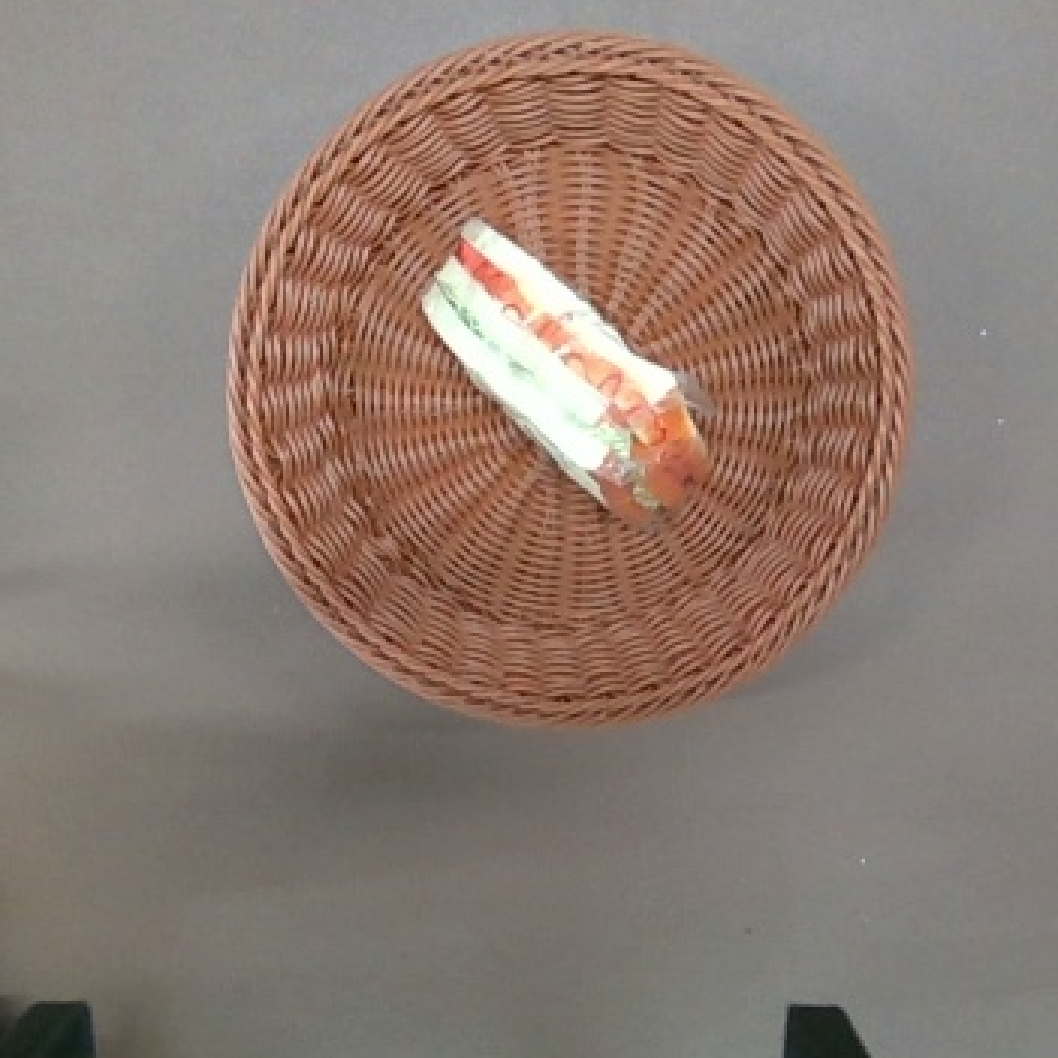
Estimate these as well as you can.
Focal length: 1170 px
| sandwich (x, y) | 559,363 |
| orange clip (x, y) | Orange clip not found. |
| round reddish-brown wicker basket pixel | 348,513 |
